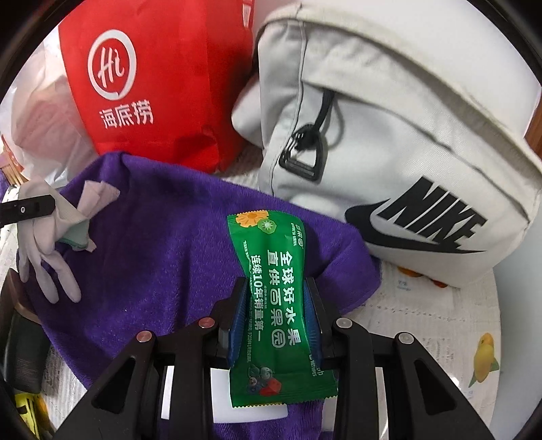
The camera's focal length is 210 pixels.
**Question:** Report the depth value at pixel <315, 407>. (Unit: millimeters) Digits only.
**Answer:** 95

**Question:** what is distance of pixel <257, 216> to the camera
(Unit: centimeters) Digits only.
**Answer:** 13.9

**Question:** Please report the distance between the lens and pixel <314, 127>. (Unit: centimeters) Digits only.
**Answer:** 12.5

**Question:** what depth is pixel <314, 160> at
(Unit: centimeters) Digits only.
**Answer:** 13.5

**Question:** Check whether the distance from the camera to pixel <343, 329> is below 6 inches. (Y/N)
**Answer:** Y.

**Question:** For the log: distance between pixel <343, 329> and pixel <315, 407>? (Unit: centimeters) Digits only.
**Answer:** 7.6

